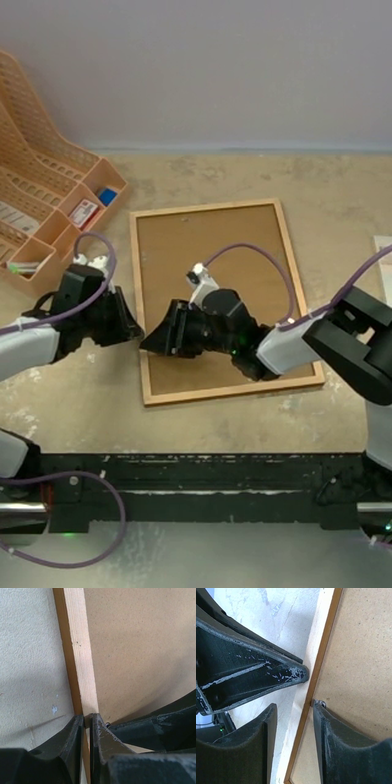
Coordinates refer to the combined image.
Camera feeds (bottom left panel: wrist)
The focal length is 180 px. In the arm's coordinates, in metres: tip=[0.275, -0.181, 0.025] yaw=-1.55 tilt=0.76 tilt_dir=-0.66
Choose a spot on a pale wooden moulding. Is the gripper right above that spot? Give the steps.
Pale wooden moulding: pixel (78, 649)
Spot straight below the gripper: (79, 710)
Gap right in the image ~ -0.008 m
Gap up in the image ~ 0.056 m
Image right, in the arm's axes = (cos(yaw), sin(yaw)) = (cos(-1.55), sin(-1.55)) = (0.021, -1.000)
Image up, in the arm's axes = (-sin(yaw), cos(yaw)) = (1.000, 0.021)
Move = gap right * image right + gap up * image up = -0.008 * (0.021, -1.000) + 0.056 * (1.000, 0.021) = (0.056, 0.009) m
New position = tip + move = (0.275, -0.181) + (0.056, 0.009) = (0.331, -0.172) m
Distance to move = sqrt(0.056**2 + 0.009**2) = 0.057 m
Lined up (within 0.02 m)? 0.057 >= 0.02, so no
